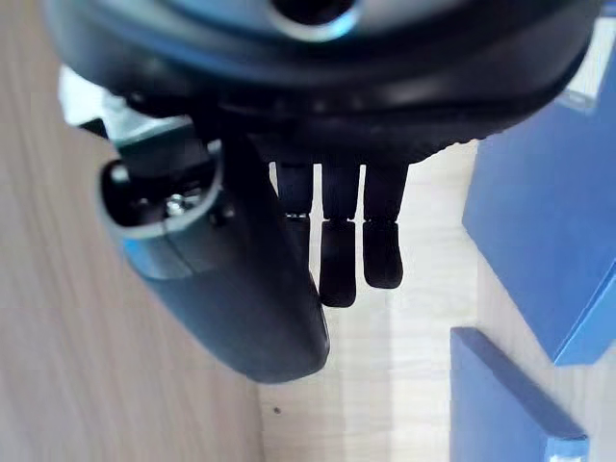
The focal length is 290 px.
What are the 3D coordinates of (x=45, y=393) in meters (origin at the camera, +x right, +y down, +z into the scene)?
(-0.164, 0.099, 0.174)

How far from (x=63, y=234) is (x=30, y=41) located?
124 millimetres

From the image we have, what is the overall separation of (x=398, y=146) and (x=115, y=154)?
0.260 meters

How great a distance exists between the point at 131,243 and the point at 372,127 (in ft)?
0.165

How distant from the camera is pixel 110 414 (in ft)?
0.713

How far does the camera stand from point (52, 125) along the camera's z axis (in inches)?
7.60

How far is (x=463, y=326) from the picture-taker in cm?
44.3

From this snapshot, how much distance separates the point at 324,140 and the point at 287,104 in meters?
0.016

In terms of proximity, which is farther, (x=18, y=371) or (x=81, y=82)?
(x=18, y=371)

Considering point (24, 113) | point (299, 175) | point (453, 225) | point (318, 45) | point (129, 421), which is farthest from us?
point (453, 225)

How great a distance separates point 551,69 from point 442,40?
0.023 metres

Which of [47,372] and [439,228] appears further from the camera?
[439,228]

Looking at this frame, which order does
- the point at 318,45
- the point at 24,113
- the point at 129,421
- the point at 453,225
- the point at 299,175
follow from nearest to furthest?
the point at 318,45 → the point at 299,175 → the point at 24,113 → the point at 129,421 → the point at 453,225

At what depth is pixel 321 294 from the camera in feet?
0.470

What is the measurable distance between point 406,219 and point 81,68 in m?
0.423

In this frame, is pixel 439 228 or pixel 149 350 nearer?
pixel 149 350

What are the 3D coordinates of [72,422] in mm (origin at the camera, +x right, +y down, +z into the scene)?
(-160, 126, 189)

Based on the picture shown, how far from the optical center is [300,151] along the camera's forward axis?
71 mm

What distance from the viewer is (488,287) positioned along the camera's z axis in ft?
1.378

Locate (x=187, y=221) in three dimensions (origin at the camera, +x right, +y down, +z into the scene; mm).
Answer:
(-22, -2, 50)

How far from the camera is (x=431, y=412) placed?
469 mm

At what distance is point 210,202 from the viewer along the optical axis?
50 millimetres

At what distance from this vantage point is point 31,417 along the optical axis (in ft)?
0.538
